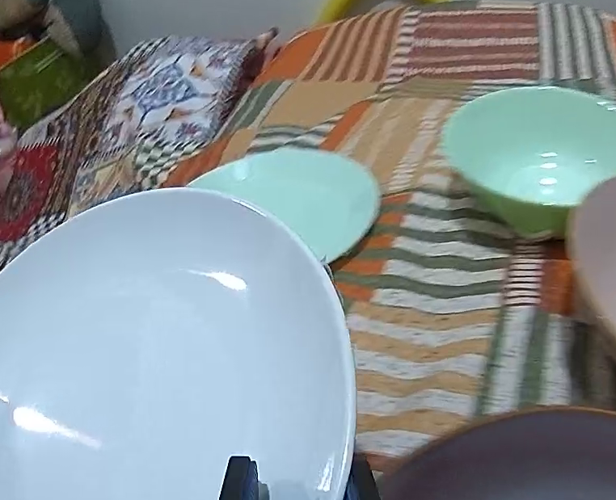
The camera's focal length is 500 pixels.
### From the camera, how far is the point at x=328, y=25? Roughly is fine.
It's about 77cm away.

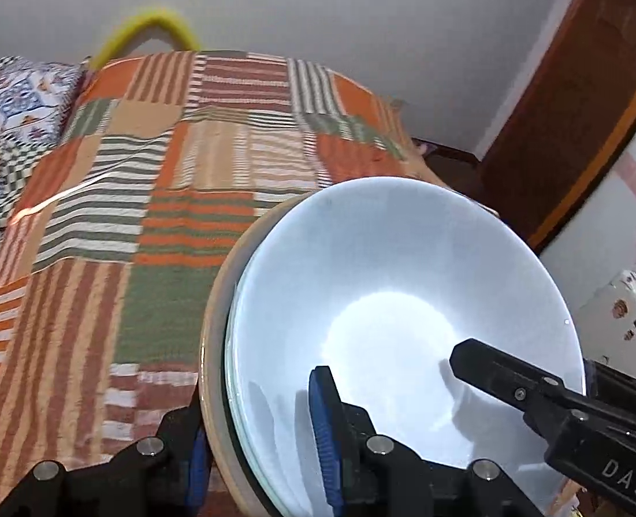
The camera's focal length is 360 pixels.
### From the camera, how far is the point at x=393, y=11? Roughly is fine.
It's about 136cm away.

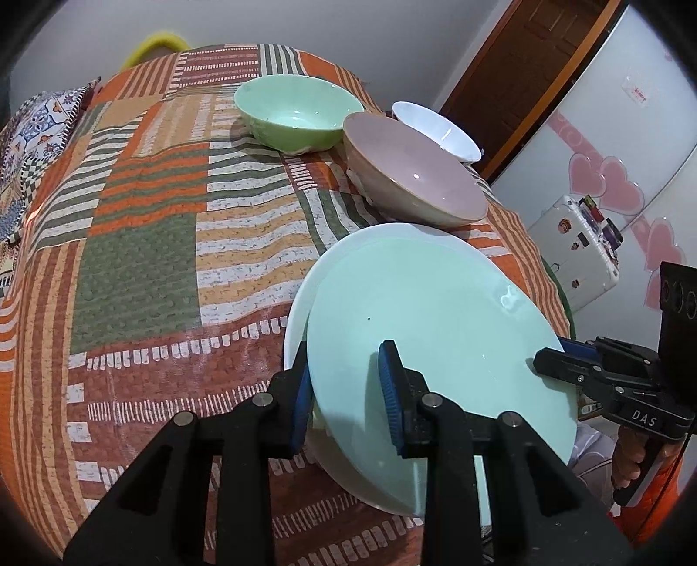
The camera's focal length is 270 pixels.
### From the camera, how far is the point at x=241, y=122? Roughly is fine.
It's about 26cm away.

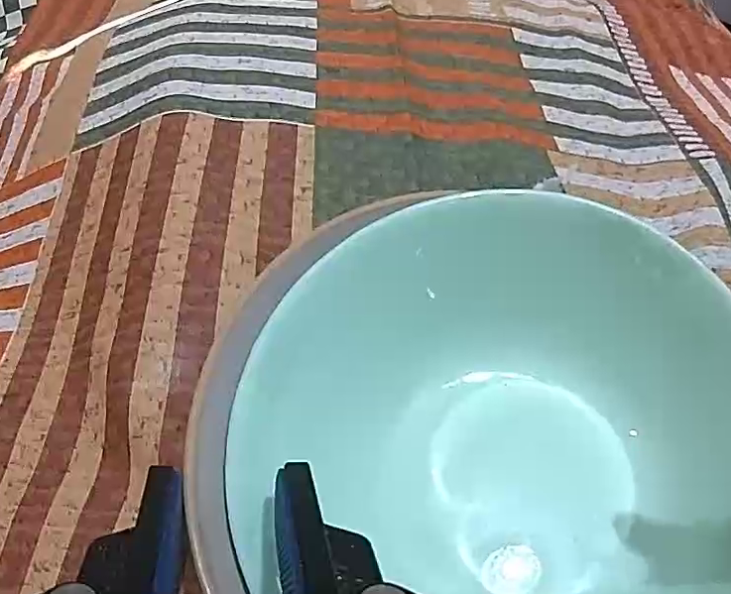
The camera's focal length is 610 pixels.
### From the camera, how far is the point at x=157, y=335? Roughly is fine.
It's about 19cm away.

